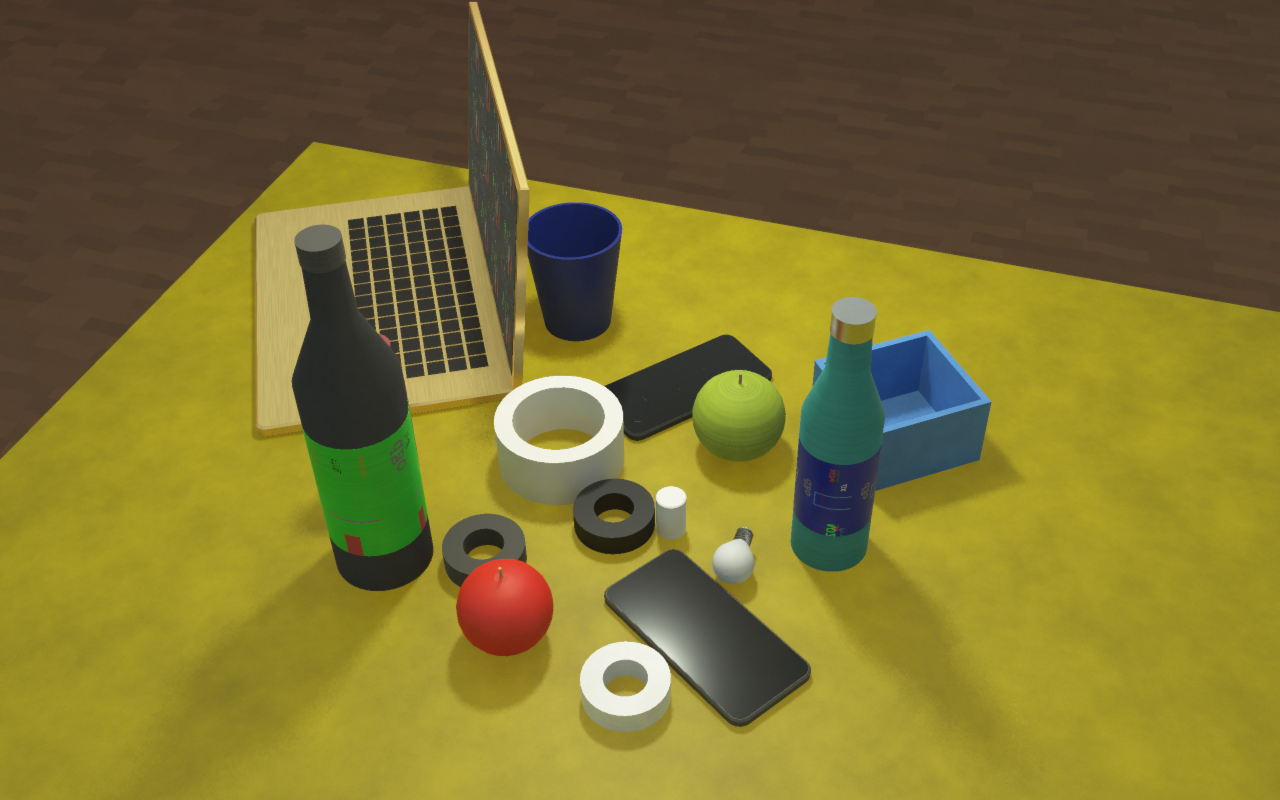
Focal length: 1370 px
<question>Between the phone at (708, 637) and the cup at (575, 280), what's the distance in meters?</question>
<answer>around 0.37 m</answer>
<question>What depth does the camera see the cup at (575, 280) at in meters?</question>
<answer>around 1.21 m</answer>
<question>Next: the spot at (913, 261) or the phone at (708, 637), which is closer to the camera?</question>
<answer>the phone at (708, 637)</answer>
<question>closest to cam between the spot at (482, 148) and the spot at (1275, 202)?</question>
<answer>the spot at (482, 148)</answer>
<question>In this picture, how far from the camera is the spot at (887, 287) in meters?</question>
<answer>around 1.32 m</answer>
